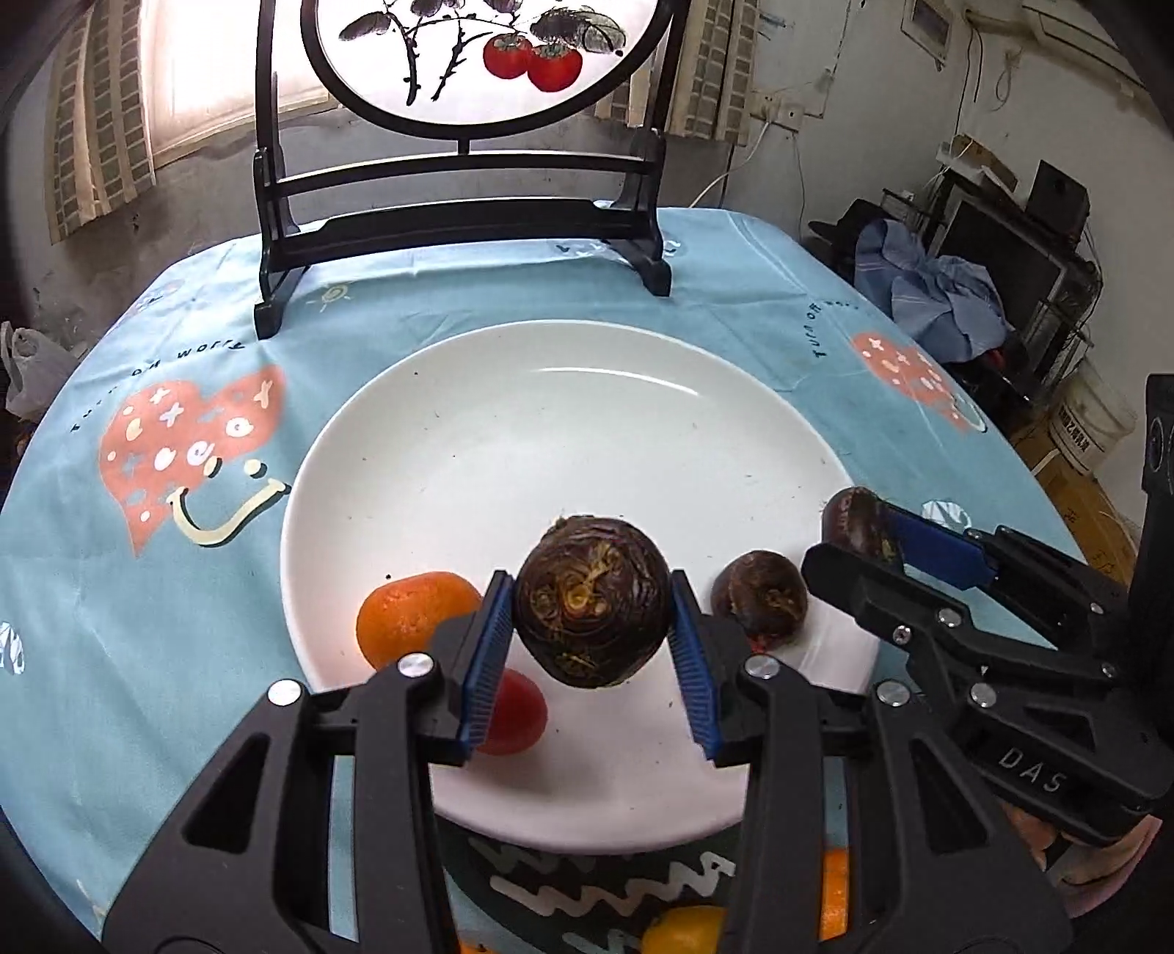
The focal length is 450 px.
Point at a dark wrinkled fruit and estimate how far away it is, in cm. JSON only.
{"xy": [593, 597], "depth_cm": 10.5}
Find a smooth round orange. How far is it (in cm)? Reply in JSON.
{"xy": [401, 614], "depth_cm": 12.0}
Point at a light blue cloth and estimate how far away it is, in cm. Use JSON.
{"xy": [943, 303], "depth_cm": 76.0}
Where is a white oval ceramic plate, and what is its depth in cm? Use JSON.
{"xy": [499, 432], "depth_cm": 23.0}
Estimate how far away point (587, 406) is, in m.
0.248
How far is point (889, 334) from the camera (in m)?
0.393
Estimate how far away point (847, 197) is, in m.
1.029
